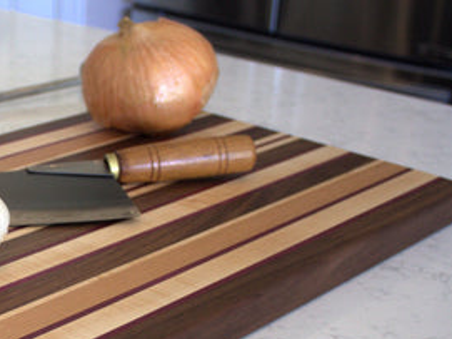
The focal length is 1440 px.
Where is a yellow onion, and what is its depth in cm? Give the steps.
Position in the image: (149, 77)
Endpoints: (82, 94), (215, 59)
Size in the image = √((215 − 82)² + (94 − 59)²) = 138 px
True size ≈ 9.6 cm
Distance = focal length × true size ÷ size in the image = 1440 × 9.6 ÷ 138 = 100.2 cm
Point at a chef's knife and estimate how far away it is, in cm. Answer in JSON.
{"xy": [85, 182], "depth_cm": 92.3}
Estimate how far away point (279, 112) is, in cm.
117.2
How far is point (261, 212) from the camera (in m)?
0.895
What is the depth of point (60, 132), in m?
1.045
